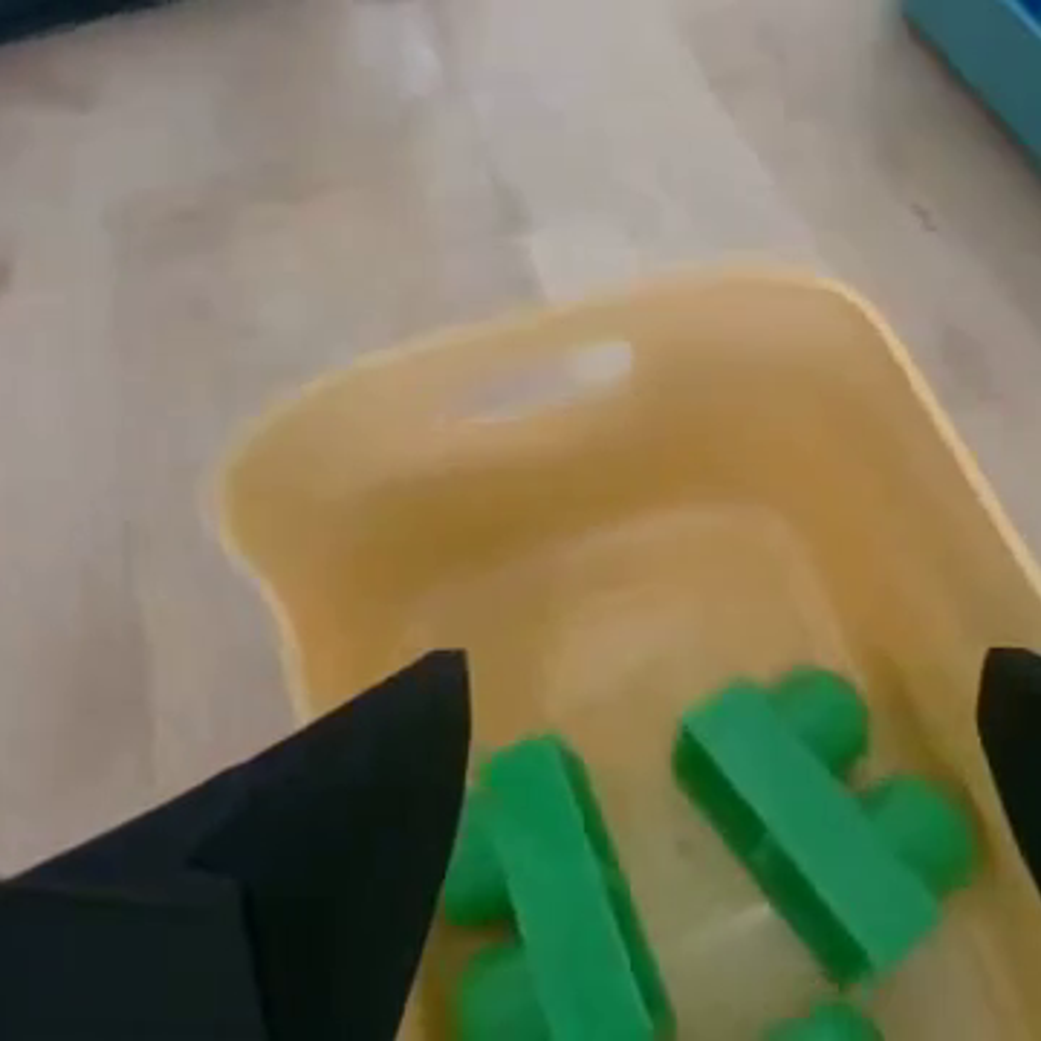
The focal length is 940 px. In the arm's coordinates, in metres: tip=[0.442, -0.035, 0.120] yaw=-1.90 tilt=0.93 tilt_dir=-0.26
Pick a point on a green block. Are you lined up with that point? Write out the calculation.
Green block: pixel (808, 834)
Where the gripper would land if lowered straight down: (729, 884)
Offset right in the picture ≈ 0.016 m
Offset up in the picture ≈ 0.002 m
Picture right, in the arm's axes = (cos(yaw), sin(yaw)) = (cos(-1.90), sin(-1.90)) = (-0.323, -0.946)
Picture up, in the arm's axes = (-sin(yaw), cos(yaw)) = (0.946, -0.323)
Move = offset right * picture right + offset up * picture up = 0.016 * (-0.323, -0.946) + 0.002 * (0.946, -0.323) = (-0.003, -0.016) m
New position = tip + move = (0.442, -0.035) + (-0.003, -0.016) = (0.439, -0.051) m
Distance to move = sqrt((-0.003)^2 + (-0.016)^2) = 0.016 m
Lined up (within 0.02 m)? 0.016 < 0.02, so yes
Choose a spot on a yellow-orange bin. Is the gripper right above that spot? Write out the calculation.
Yellow-orange bin: pixel (571, 377)
Where the gripper would land if lowered straight down: (729, 884)
Offset right in the picture ≈ -0.030 m
Offset up in the picture ≈ 0.097 m
Picture right, in the arm's axes = (cos(yaw), sin(yaw)) = (cos(-1.90), sin(-1.90)) = (-0.323, -0.946)
Picture up, in the arm's axes = (-sin(yaw), cos(yaw)) = (0.946, -0.323)
Move = offset right * picture right + offset up * picture up = -0.030 * (-0.323, -0.946) + 0.097 * (0.946, -0.323) = (0.101, -0.003) m
New position = tip + move = (0.442, -0.035) + (0.101, -0.003) = (0.543, -0.038) m
Distance to move = sqrt(0.101^2 + (-0.003)^2) = 0.101 m
Lined up (within 0.02 m)? 0.101 >= 0.02, so no
